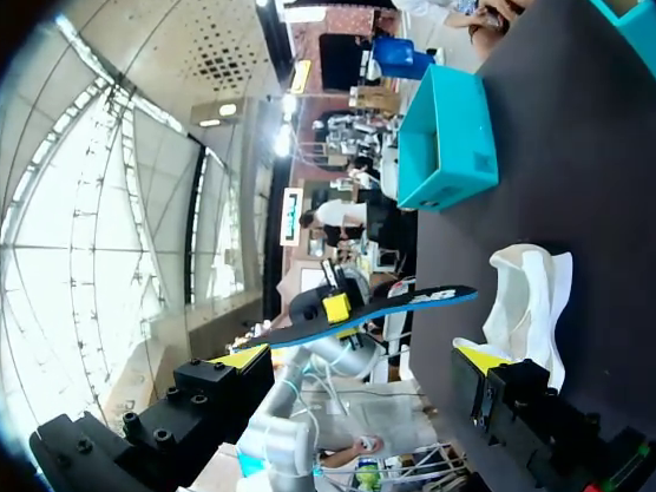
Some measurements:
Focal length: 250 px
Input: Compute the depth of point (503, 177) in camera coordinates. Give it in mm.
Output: 397 mm or so.
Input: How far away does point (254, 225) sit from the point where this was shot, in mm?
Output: Point (254, 225) sits about 7646 mm away.
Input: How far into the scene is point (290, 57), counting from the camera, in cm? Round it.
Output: Depth: 522 cm.
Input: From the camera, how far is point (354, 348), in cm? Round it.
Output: 34 cm from the camera.
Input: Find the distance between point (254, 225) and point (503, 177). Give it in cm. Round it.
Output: It's about 775 cm.
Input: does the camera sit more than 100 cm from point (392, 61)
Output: yes
